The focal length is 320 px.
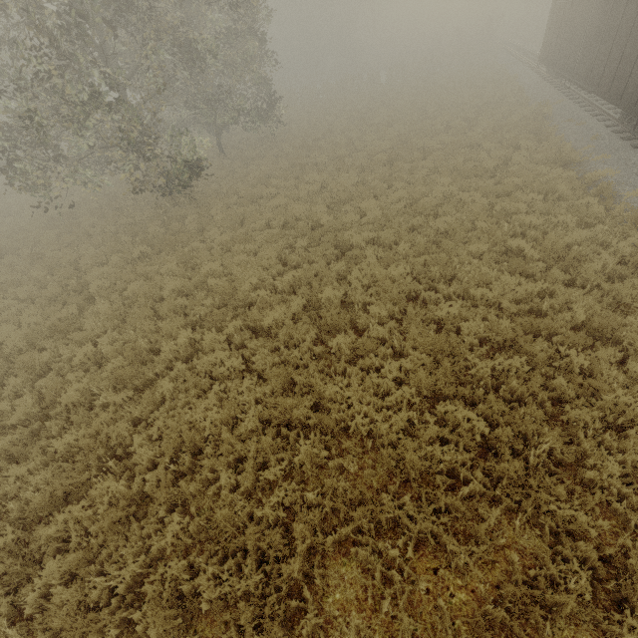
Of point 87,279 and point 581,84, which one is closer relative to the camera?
point 87,279

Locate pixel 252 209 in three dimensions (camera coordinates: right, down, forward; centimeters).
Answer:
(-296, -487, 1424)

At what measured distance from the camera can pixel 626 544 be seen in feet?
12.4

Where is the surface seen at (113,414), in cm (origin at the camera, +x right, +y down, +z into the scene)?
(-426, 197, 659)

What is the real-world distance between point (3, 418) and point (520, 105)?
28.6 meters

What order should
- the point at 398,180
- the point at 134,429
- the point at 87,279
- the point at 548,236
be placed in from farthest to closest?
the point at 398,180
the point at 87,279
the point at 548,236
the point at 134,429

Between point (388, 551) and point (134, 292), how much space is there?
32.1 ft

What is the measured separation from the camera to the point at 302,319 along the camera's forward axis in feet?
27.0

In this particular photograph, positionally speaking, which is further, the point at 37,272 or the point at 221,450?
the point at 37,272

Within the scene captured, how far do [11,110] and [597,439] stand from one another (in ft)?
66.1

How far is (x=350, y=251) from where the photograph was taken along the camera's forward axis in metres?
9.78

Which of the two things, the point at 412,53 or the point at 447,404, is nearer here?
the point at 447,404

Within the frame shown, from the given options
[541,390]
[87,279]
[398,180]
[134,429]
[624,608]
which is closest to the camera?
[624,608]

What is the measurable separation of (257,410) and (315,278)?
4.41m

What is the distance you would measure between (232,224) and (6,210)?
17266mm

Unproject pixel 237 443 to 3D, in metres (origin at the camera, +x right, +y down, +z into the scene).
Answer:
(-1.45, 2.22, 5.70)

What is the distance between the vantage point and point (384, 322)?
25.5 ft

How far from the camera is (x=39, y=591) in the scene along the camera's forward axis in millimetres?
4602

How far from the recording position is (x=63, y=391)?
693cm

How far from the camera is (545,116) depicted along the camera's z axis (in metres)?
17.6

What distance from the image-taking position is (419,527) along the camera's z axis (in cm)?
437

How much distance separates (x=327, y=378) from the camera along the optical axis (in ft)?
20.8
